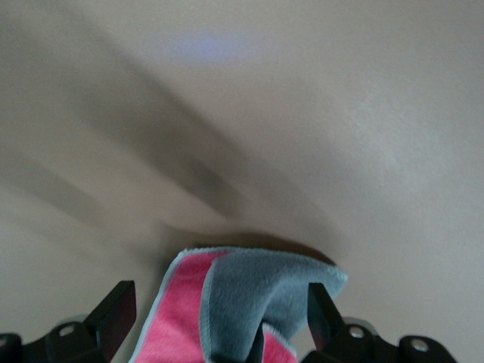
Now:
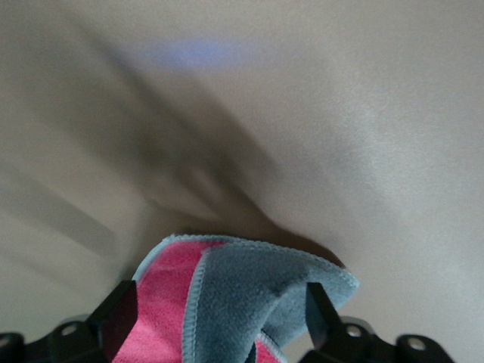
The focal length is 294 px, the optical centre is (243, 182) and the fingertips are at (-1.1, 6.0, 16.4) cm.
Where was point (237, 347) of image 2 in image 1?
[243, 332]
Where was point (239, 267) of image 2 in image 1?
[239, 270]
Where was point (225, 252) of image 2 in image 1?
[229, 259]
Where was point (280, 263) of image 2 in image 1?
[272, 264]
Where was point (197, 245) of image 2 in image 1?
[207, 256]
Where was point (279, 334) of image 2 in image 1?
[285, 327]
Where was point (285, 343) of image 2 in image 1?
[292, 335]
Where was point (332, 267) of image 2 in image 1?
[319, 264]
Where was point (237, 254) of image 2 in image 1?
[237, 260]
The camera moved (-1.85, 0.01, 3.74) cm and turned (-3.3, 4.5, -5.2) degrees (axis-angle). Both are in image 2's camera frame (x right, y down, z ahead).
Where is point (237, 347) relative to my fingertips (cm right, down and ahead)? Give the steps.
Same point in image 1: (243, 332)
Lens distortion: small
With the camera's turn undone = (243, 332) rotated by (3.3, -4.5, 5.2) degrees = (208, 310)
Disparity in y = 310 - 347 = -37 px
Pixels from centre = 310 - 182 = 128 px
Depth = (focal length * move down - pixels from centre * move ahead) / disparity = (294 * 0.01 - 128 * 3.74) / (-37) = (2.94 - 478.72) / (-37) = -475.78 / (-37) = 12.9 cm
Right of the camera = (x - centre x) * depth / focal length = (237 - 243) * 12.9 / 294 = -0.3 cm
Down from the camera = (y - centre y) * depth / focal length = (347 - 182) * 12.9 / 294 = 7.2 cm
From the fingertips = (right, down, depth) - fingertips = (-0.3, 7.2, 12.9) - (-1.1, 6.0, 16.4) = (0.8, 1.2, -3.5) cm
Would the fingertips close on that exact spot? maybe
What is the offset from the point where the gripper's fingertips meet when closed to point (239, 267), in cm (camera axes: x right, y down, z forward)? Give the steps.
Same point in image 1: (239, 270)
Lens distortion: small
With the camera's turn undone = (239, 270) rotated by (3.3, -4.5, 5.2) degrees = (209, 251)
Disparity in x = 209 - 239 = -30 px
Pixels from centre = 209 - 243 = -34 px
Depth = (focal length * move right - pixels from centre * move ahead) / disparity = (294 * (-1.85) - (-34) * 3.74) / (-30) = (-543.9 - (-127.16)) / (-30) = -416.74 / (-30) = 13.9 cm
Right of the camera = (x - centre x) * depth / focal length = (239 - 243) * 13.9 / 294 = -0.2 cm
Down from the camera = (y - centre y) * depth / focal length = (267 - 182) * 13.9 / 294 = 4.0 cm
From the fingertips = (right, down, depth) - fingertips = (-0.2, 4.0, 13.9) - (-1.1, 6.0, 16.4) = (0.9, -2.0, -2.5) cm
Would the fingertips close on that exact spot? no
